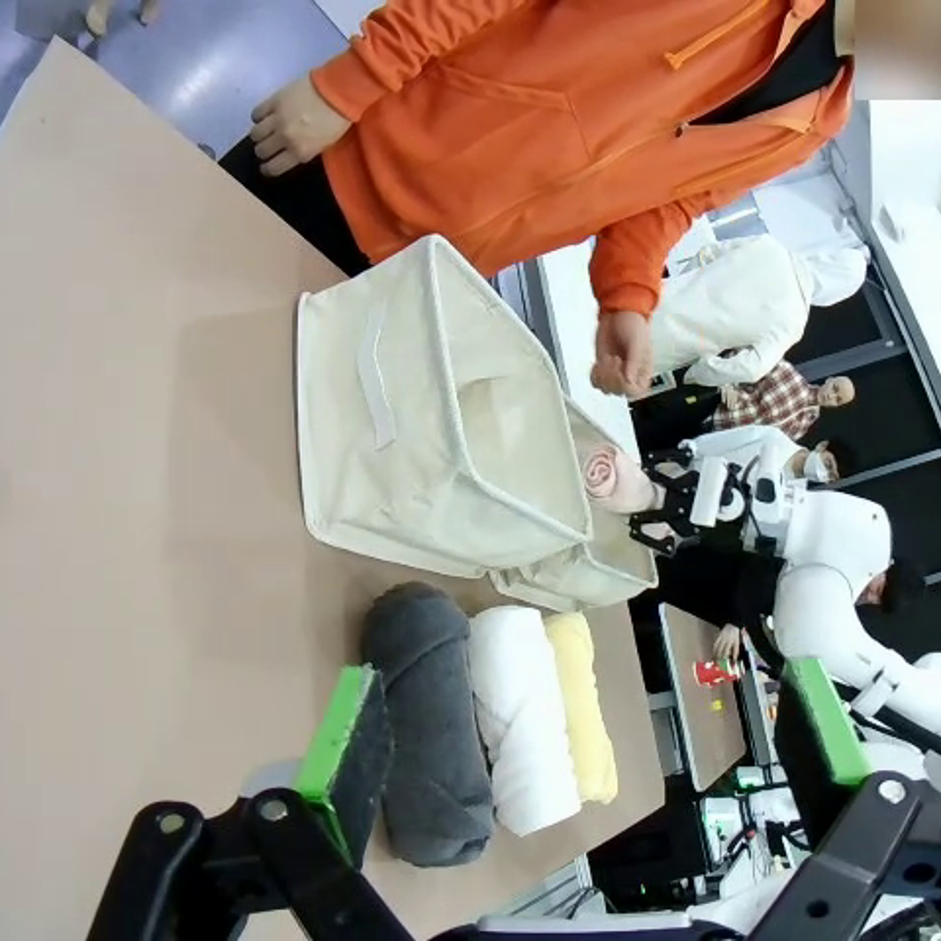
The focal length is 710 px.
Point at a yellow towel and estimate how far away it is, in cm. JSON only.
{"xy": [598, 785], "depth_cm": 71.9}
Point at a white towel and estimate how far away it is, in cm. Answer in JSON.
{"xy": [520, 706], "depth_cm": 62.0}
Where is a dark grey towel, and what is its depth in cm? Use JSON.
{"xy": [438, 794], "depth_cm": 44.8}
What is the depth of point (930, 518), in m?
4.015
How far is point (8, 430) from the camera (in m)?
0.272
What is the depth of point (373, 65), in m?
0.534
